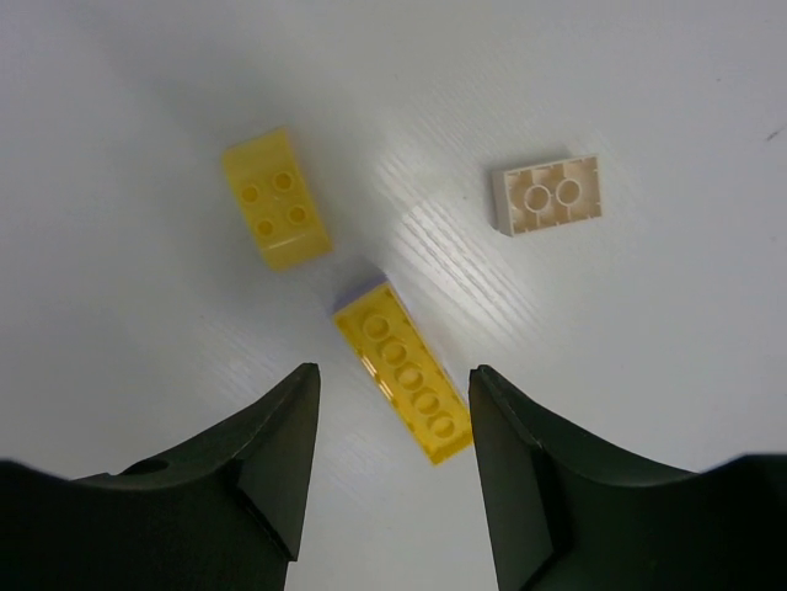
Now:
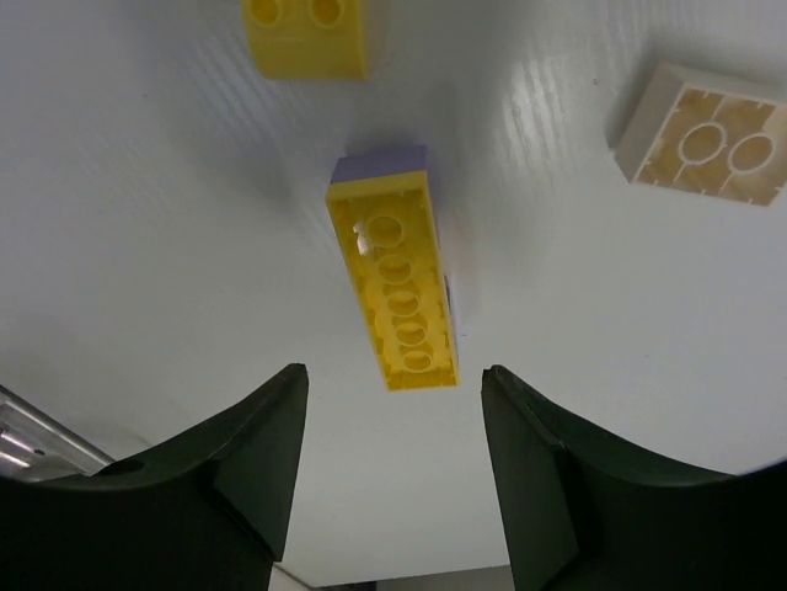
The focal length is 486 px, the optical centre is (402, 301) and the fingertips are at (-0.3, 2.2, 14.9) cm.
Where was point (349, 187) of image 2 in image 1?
[345, 310]
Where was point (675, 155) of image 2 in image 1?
[528, 211]
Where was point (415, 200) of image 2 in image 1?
[387, 297]
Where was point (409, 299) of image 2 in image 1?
[415, 377]
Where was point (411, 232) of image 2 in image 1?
[394, 322]
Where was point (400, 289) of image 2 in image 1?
[405, 369]
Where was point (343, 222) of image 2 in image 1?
[349, 334]
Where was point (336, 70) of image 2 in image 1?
[313, 247]
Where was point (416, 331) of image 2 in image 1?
[433, 404]
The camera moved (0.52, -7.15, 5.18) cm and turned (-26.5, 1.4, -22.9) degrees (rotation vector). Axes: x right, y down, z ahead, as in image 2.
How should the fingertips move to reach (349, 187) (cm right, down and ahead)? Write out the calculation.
In image 1: (345, 310)
Lens distortion: small
Without the rotation = (345, 310) rotated by (26.5, -1.4, 22.9) degrees = (375, 46)
Disparity in y = 46 - 187 = -141 px
Pixels from centre = 46 - 301 = -255 px
Depth = (focal length × move down - pixels from centre × move ahead) / disparity = (486 × (-7.15) - (-255) × 5.18) / (-141) = (-3474.9 - (-1320.9)) / (-141) = -2154 / (-141) = 15.3 cm
Right of the camera = (x - centre x) × depth / focal length = (349 - 402) × 15.3 / 486 = -1.7 cm
Down from the camera = (y - centre y) × depth / focal length = (187 - 301) × 15.3 / 486 = -3.6 cm
From the fingertips = (right, down, depth) - fingertips = (-1.7, -3.6, 15.3) - (-0.3, 2.2, 14.9) = (-1.4, -5.8, 0.4) cm
Is that point where the fingertips would close? no
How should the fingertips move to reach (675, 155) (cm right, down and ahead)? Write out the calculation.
In image 1: (528, 211)
Lens distortion: small
Without the rotation = (528, 211) rotated by (26.5, -1.4, 22.9) degrees = (618, 17)
Disparity in y = 17 - 155 = -138 px
Pixels from centre = 17 - 301 = -284 px
Depth = (focal length × move down - pixels from centre × move ahead) / disparity = (486 × (-7.15) - (-284) × 5.18) / (-138) = (-3474.9 - (-1471.12)) / (-138) = -2003.78 / (-138) = 14.5 cm
Right of the camera ≈ 8.3 cm
Down from the camera ≈ -4.4 cm
From the fingertips = (right, down, depth) - fingertips = (8.3, -4.4, 14.5) - (-0.3, 2.2, 14.9) = (8.6, -6.6, -0.4) cm
Is that point where the fingertips would close? no
